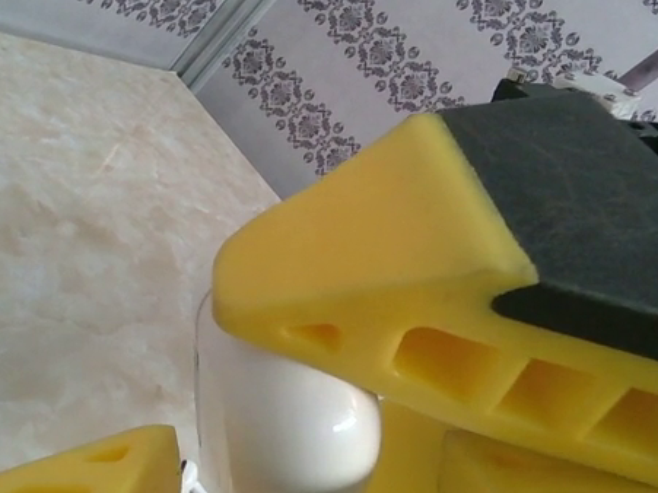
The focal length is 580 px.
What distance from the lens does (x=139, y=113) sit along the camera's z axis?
58.5cm

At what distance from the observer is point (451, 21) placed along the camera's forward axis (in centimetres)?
68.8

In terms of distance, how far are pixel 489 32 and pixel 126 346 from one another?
0.548 metres

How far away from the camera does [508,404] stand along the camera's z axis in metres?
0.064

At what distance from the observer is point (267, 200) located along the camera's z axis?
0.681m

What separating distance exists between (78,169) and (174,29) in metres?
0.359

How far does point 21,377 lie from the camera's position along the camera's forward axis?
28.2cm

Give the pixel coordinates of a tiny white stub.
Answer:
(191, 480)

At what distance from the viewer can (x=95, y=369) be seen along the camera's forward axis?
32.1 centimetres

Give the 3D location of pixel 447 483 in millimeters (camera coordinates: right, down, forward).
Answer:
(17, 35, 85)

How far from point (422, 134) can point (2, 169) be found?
38.0cm

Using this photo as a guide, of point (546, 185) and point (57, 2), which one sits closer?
point (546, 185)

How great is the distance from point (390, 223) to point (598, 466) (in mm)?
39

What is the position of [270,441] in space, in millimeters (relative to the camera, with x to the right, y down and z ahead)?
(-7, 23, 69)

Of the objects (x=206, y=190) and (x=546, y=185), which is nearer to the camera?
(x=546, y=185)

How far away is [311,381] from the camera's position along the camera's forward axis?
0.230 feet

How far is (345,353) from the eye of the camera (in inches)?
2.65

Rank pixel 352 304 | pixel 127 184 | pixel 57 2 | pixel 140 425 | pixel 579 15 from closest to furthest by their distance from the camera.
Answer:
pixel 352 304 → pixel 140 425 → pixel 127 184 → pixel 57 2 → pixel 579 15
